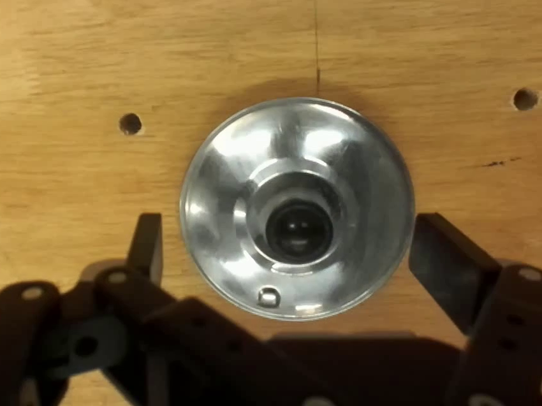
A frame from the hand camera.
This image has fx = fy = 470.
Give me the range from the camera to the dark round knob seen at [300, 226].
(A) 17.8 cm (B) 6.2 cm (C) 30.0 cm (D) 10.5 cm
(A) 17.8 cm
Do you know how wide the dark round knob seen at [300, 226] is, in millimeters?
25 mm
